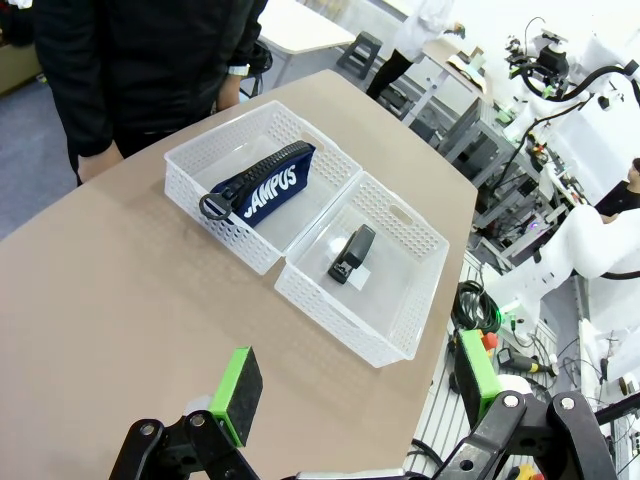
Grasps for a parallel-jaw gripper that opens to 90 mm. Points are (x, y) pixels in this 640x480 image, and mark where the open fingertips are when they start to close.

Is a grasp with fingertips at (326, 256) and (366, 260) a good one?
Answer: Yes

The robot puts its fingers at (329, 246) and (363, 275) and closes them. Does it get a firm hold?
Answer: Yes

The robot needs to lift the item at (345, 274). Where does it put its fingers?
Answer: [[332, 247], [367, 259]]

